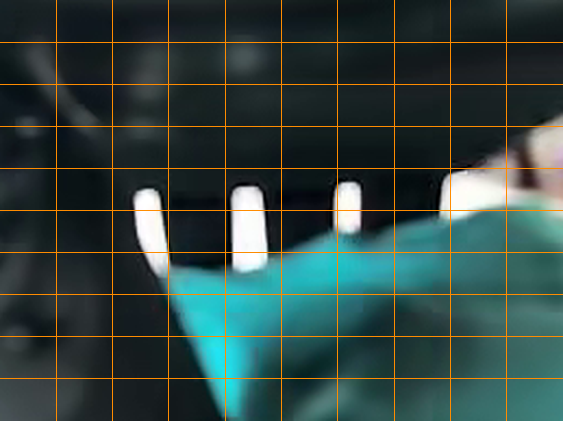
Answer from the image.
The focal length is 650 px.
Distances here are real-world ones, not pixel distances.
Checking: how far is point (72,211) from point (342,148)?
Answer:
3.2cm
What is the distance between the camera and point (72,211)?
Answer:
6.1cm
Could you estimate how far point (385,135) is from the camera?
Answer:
7.5cm
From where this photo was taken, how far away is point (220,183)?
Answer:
8.2cm
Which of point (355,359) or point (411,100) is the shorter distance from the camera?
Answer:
Point (411,100)
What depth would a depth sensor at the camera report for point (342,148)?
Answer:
7.7cm
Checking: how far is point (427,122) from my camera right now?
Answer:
7.3cm
